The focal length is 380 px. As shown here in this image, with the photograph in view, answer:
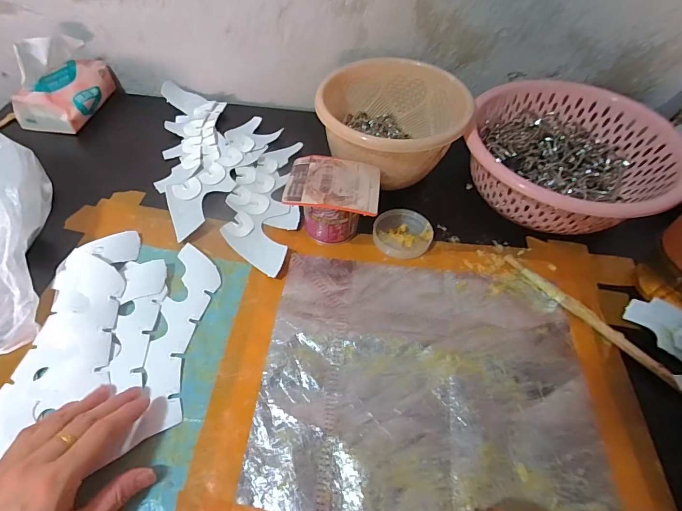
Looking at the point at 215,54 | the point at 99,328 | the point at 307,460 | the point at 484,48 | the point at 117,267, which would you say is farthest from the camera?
the point at 215,54

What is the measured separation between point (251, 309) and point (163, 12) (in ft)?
1.452

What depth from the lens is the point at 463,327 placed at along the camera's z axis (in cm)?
38.9

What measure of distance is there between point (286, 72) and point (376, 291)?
36.2 cm

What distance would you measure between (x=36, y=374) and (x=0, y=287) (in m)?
0.091

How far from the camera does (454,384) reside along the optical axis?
1.171 feet

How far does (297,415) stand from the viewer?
32.8 cm

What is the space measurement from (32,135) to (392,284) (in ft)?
1.849

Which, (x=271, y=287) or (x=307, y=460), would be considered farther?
(x=271, y=287)

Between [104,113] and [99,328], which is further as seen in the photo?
[104,113]

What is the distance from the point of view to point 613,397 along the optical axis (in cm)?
36.3

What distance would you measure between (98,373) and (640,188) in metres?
0.585

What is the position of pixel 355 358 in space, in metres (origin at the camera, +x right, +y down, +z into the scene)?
(0.012, 0.098, 0.366)

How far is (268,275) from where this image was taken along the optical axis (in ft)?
1.337

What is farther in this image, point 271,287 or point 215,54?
point 215,54

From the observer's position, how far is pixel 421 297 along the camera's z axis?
41.1 centimetres

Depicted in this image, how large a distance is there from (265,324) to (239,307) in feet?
0.113

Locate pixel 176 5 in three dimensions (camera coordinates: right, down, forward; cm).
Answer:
(-22.6, -34.3, 50.0)

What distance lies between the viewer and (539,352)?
379 mm

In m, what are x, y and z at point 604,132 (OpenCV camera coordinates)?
(0.309, -0.147, 0.496)

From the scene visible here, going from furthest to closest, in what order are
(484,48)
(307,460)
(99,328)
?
(484,48), (99,328), (307,460)

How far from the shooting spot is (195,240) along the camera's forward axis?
424 mm

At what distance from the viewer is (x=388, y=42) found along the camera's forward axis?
0.513 meters
